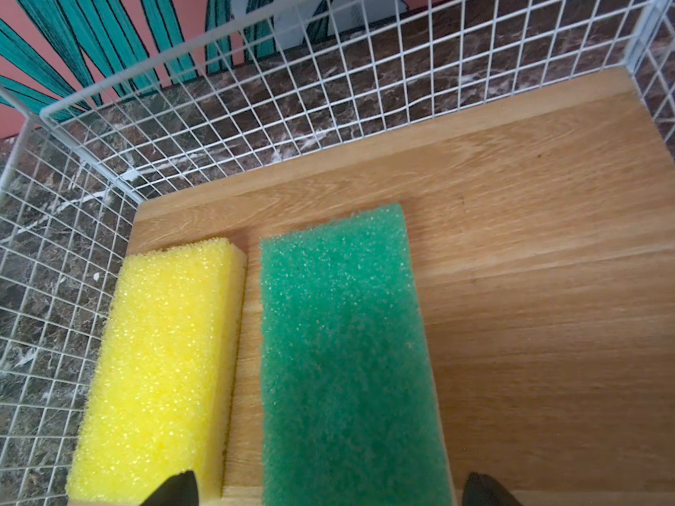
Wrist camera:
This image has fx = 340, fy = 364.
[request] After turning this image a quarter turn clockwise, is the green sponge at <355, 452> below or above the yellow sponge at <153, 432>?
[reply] below
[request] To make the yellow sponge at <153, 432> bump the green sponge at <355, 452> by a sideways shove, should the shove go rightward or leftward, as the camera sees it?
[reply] rightward
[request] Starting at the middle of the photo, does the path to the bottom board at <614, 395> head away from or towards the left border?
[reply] away from
